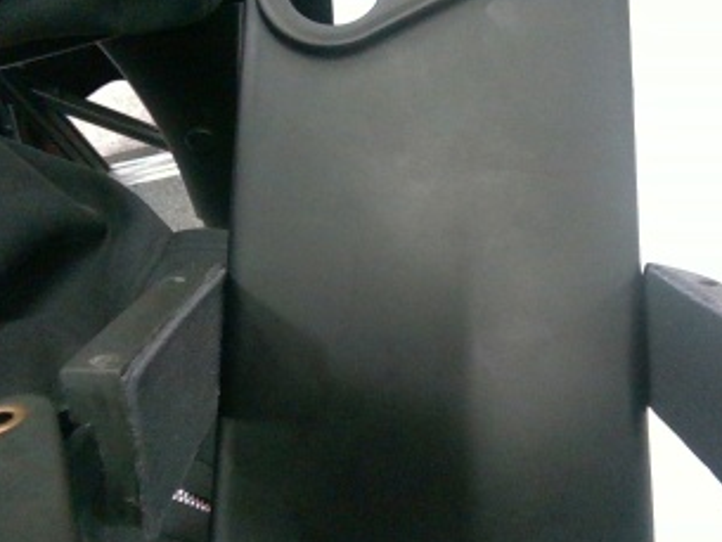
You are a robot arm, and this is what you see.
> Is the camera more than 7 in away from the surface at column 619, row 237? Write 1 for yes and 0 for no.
0
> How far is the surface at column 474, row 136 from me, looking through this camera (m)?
0.084 m
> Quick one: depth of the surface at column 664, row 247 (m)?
0.227 m
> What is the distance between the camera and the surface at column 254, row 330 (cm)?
8.3 cm
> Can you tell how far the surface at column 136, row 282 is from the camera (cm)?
27.2 cm
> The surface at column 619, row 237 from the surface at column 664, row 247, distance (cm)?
17.5 cm
